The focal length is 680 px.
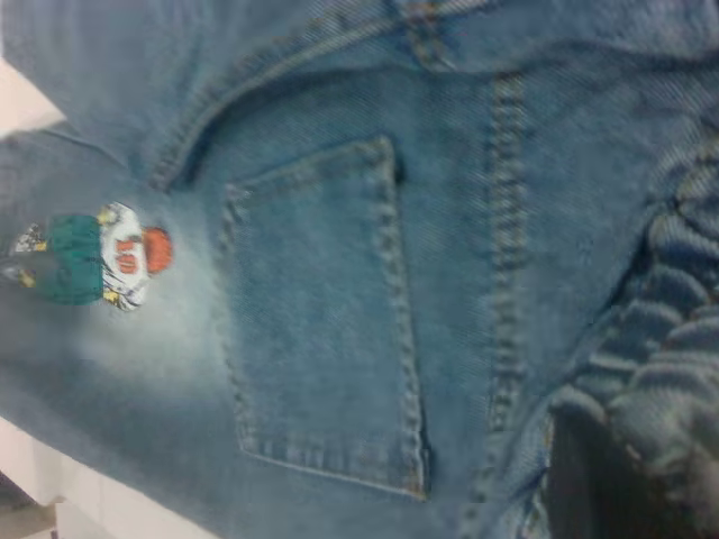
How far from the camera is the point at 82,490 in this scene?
0.491 metres

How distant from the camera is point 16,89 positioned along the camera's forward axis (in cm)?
51.2

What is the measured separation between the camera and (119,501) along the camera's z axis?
448mm

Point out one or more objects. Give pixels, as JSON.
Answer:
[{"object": "waistband", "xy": [662, 348]}]

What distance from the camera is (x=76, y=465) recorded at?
0.491 metres

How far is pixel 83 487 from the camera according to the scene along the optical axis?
48.9 centimetres
